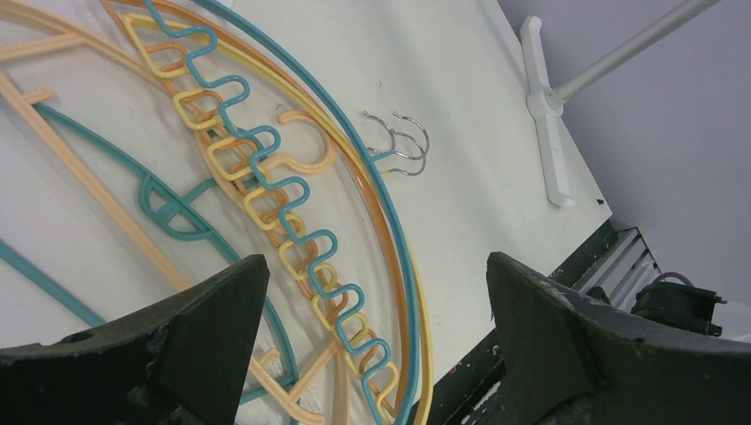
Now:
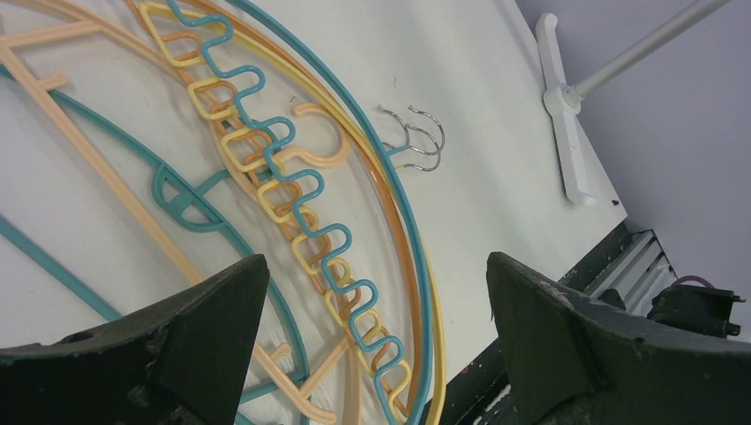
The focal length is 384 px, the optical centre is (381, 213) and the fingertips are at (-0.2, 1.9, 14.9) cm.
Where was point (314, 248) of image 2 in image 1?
[301, 254]
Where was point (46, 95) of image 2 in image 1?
[31, 108]
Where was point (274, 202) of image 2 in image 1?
[261, 209]
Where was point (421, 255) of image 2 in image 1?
[407, 258]
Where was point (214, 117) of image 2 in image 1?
[200, 127]
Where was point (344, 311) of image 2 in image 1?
[332, 315]
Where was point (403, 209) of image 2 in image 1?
[389, 213]
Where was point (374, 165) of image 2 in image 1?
[359, 170]
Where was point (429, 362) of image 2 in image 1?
[416, 363]
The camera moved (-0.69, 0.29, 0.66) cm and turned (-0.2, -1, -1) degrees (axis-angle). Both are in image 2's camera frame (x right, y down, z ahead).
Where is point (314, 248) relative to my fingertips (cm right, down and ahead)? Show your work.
Match in image 1: (301, 254)
Lens distortion: small
Without the rotation = (301, 254) rotated by (0.2, 1, 1) degrees = (307, 251)
Disparity in x = 307 - 314 = -7 px, too small to triangulate
Depth ≈ 30.8 cm
Right of the camera = (x - centre x) × depth / focal length = (314 - 381) × 30.8 / 384 = -5.4 cm
Down from the camera = (y - centre y) × depth / focal length = (248 - 213) × 30.8 / 384 = 2.8 cm
From the fingertips = (right, down, depth) - fingertips = (-5.4, 2.8, 30.8) - (-0.2, 1.9, 14.9) = (-5.2, 0.9, 15.9) cm
Is that point where the fingertips would close? no
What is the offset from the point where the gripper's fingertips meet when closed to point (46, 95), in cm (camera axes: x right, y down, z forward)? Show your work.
Match in image 1: (31, 108)
Lens distortion: small
Without the rotation = (31, 108) rotated by (0.2, 1, 1) degrees = (45, 102)
Disparity in y = 102 - 95 = 7 px, too small to triangulate
Depth ≈ 24.9 cm
Right of the camera ≈ -22.0 cm
Down from the camera ≈ -7.8 cm
From the fingertips = (right, down, depth) - fingertips = (-22.0, -7.8, 24.9) - (-0.2, 1.9, 14.9) = (-21.8, -9.7, 10.0) cm
Is that point where the fingertips would close? no
